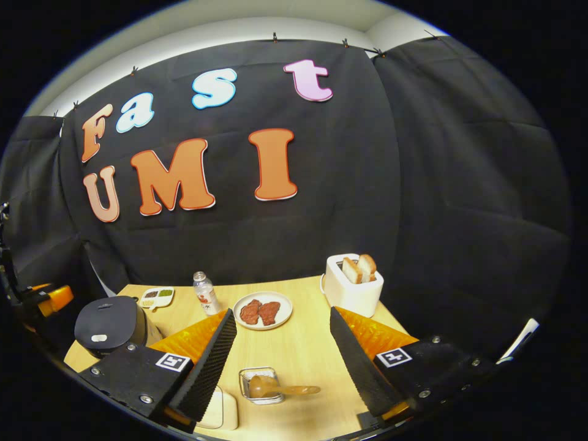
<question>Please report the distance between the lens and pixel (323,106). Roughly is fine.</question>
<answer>around 26 in</answer>
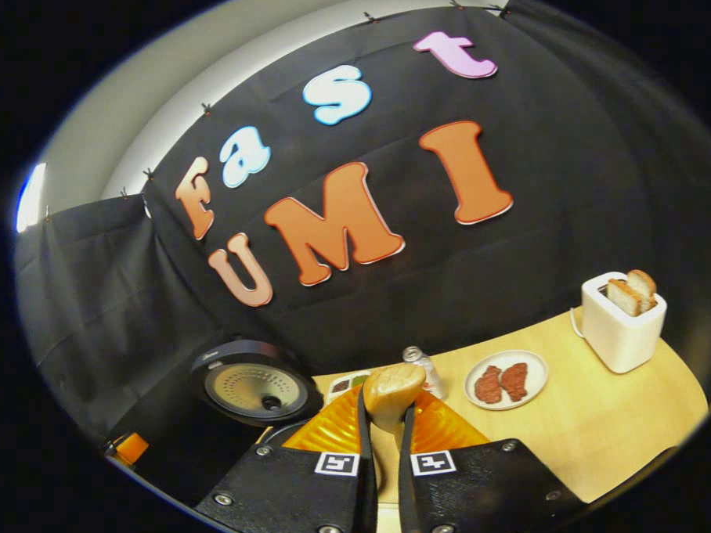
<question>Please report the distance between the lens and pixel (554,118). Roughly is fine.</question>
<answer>around 16 in</answer>
